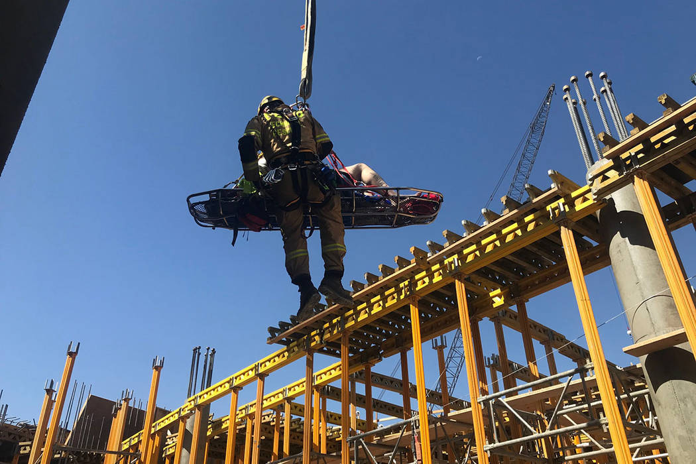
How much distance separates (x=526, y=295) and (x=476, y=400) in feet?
14.1

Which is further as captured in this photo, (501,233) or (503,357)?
(503,357)

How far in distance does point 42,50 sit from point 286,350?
18380 mm

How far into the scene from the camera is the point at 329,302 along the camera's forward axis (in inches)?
661

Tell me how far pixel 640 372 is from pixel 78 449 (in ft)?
65.8

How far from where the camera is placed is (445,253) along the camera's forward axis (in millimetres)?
14109

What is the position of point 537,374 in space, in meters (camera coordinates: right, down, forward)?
(4.71, 3.55, 14.46)

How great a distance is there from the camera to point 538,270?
14.9 meters

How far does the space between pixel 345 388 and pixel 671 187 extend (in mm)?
9269

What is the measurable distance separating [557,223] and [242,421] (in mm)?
17656

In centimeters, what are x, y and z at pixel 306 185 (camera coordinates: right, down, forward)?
(-106, -118, 1485)

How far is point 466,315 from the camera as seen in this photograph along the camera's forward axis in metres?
13.3

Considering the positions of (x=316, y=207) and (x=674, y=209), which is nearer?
(x=674, y=209)

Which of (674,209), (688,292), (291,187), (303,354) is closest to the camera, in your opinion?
(688,292)

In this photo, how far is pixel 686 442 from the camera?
9602 millimetres

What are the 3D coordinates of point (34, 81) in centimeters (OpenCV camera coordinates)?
(-61, -29, 113)

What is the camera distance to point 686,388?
1004 cm

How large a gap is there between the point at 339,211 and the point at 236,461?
20.3 meters

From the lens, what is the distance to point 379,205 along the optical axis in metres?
17.0

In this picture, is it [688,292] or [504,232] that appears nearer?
[688,292]

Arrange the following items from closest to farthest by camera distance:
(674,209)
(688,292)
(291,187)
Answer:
(688,292) < (674,209) < (291,187)

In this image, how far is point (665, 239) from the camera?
33.8 feet

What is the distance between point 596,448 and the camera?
15148mm
